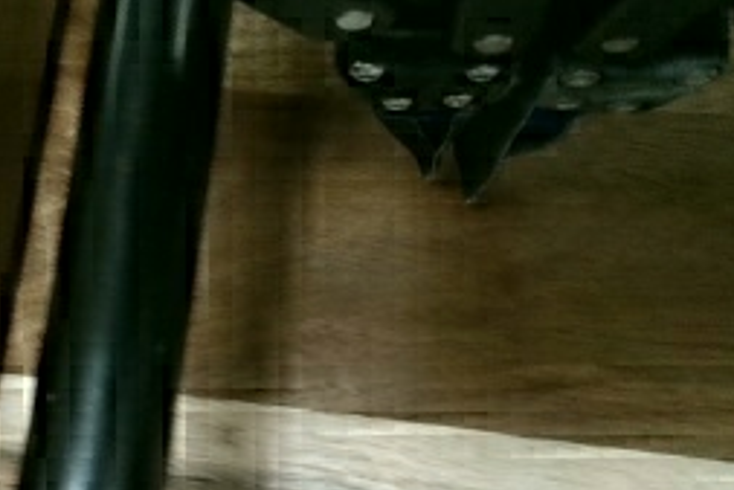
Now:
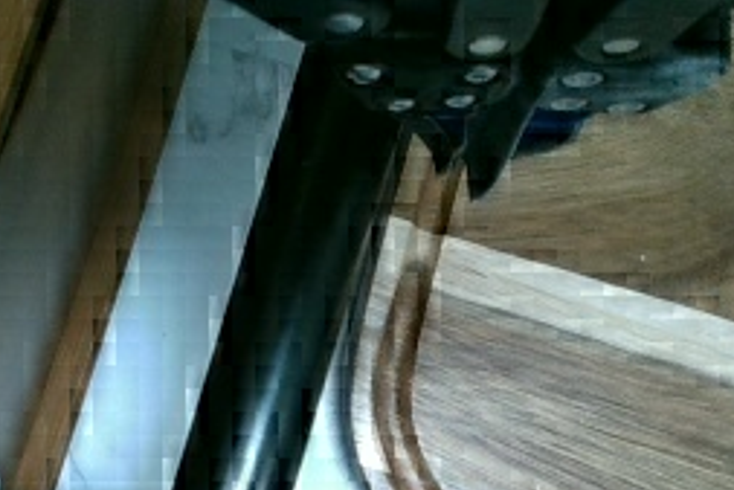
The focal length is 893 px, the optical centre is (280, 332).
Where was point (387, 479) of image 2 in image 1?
out of view
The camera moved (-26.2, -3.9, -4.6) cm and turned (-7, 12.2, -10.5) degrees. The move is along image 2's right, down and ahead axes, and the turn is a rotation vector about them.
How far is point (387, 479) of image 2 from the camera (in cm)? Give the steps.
Match in image 1: out of view, so can't triangulate
Depth ~ 22.5 cm
